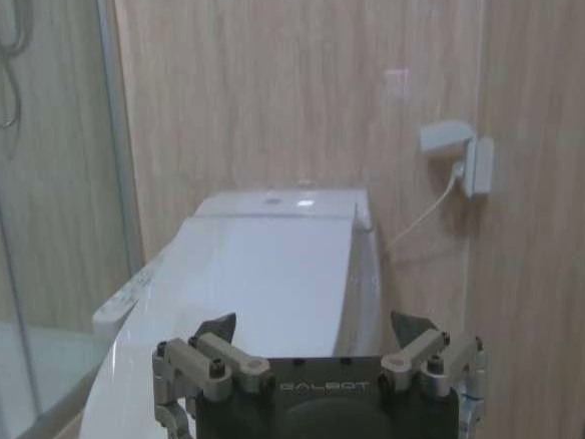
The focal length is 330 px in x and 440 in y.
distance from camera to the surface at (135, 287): 67.3 cm
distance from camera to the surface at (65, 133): 92.4 cm
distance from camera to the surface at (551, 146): 45.1 cm
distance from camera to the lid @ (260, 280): 58.6 cm
